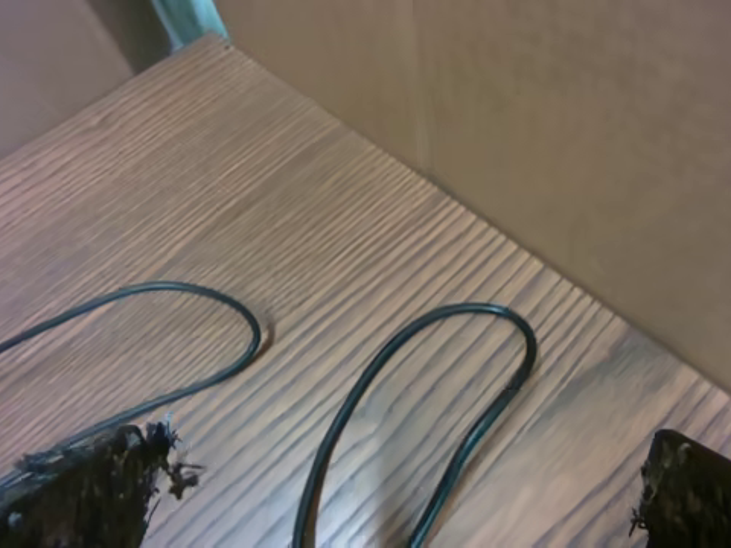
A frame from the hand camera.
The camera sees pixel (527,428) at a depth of 21 centimetres.
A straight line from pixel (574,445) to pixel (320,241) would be 17 centimetres long.
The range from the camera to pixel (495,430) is 22 centimetres.
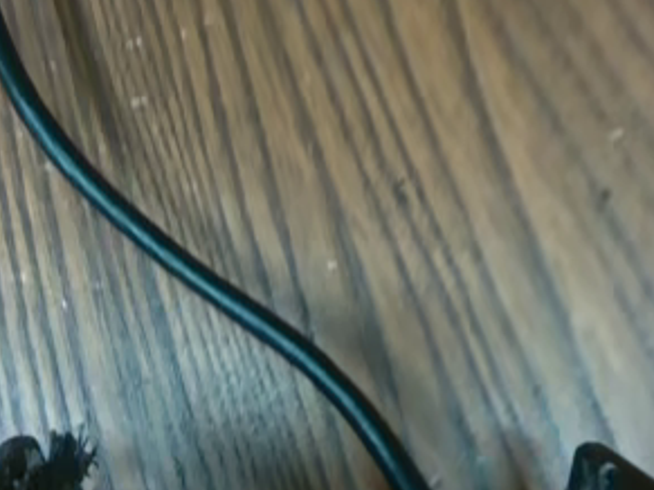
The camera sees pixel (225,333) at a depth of 13 centimetres.
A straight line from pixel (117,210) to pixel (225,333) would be 3 centimetres long.
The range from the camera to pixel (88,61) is 14 centimetres.
